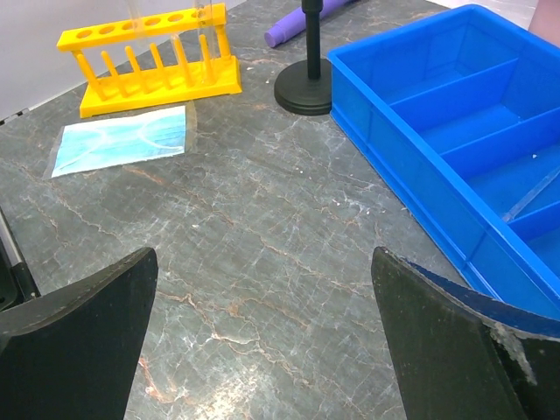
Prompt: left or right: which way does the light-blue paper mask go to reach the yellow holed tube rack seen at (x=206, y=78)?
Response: right

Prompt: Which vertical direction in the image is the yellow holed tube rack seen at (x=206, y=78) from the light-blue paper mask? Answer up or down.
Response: up

